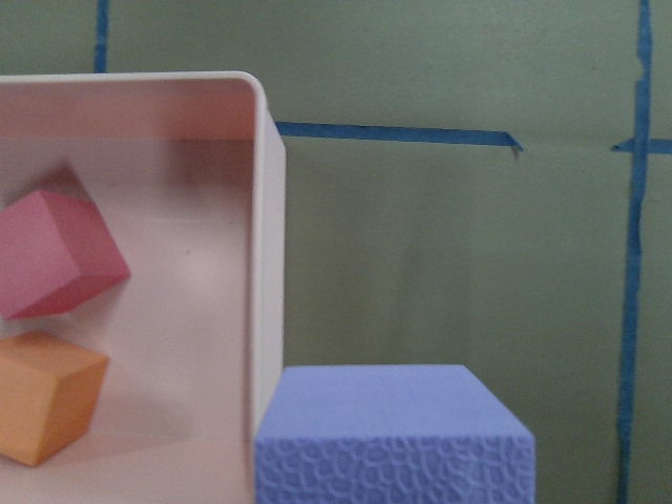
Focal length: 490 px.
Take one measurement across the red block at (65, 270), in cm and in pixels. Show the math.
Actual span ≈ 8.3 cm
Edges: (65, 196), (65, 311)
Apparent span = 311 − 196 = 115 px
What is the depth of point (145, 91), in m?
0.278
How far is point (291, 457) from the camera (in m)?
0.097
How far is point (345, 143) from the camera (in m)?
0.354
